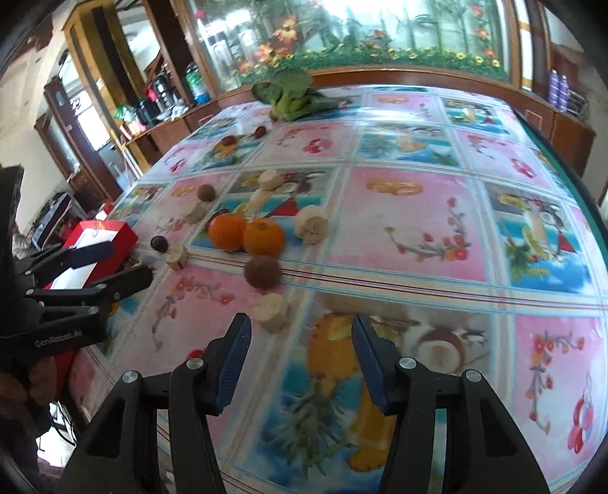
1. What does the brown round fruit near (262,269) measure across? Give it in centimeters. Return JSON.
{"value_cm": 2.6}
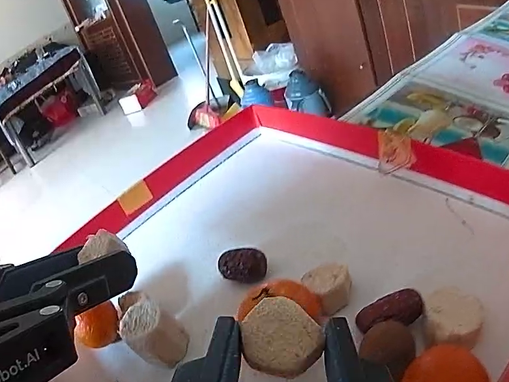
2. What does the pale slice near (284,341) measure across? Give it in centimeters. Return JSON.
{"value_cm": 2.4}
